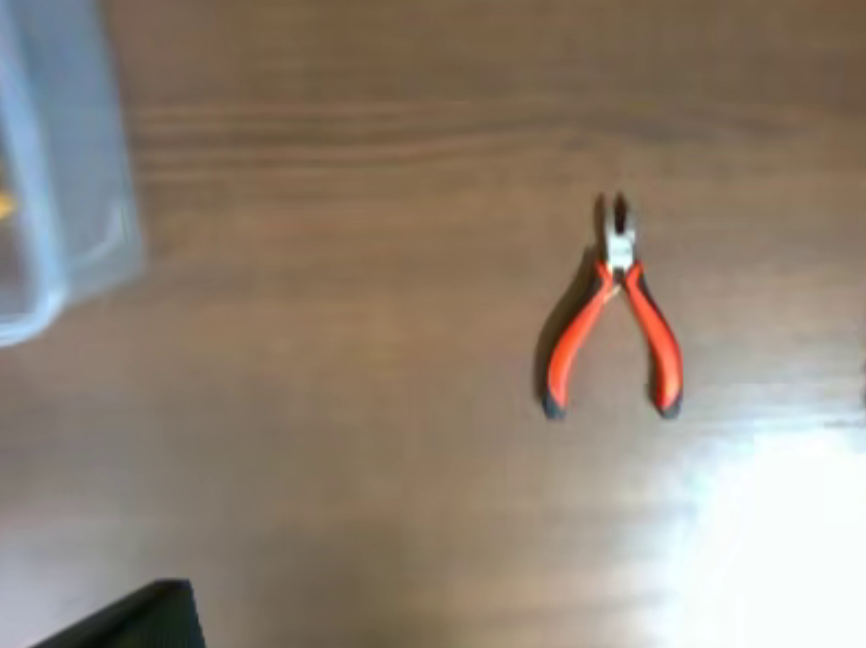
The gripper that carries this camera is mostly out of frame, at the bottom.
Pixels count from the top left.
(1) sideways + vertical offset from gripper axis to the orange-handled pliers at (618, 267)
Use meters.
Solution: right: 0.039, down: 0.036
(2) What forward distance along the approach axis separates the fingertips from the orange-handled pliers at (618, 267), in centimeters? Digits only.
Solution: 26.7
